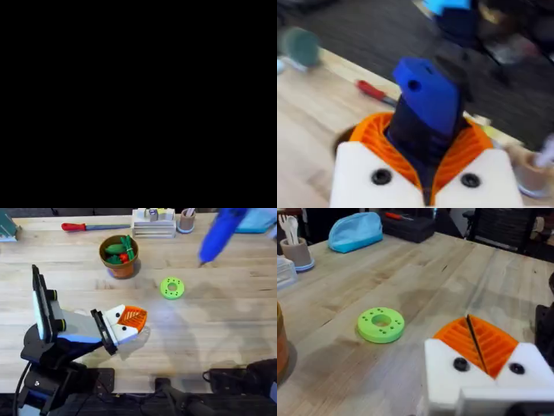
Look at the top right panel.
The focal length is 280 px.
Query: What's the depth of the blue screwdriver at [424, 107] in this frame? (Unit: centimetres)
Result: 16.3 centimetres
Query: What's the z-distance of the spot at [288, 63] from the camera? (Unit: centimetres)
Result: 101.5 centimetres
Query: What depth would a depth sensor at the camera report for the spot at [348, 55]? (Unit: centimetres)
Result: 293.5 centimetres
Query: Distance of the spot at [368, 129] relative to the spot at [348, 55]? (Unit: centimetres)
Result: 289.4 centimetres
Query: nearer the camera? the spot at [368, 129] or the spot at [527, 192]
Result: the spot at [368, 129]
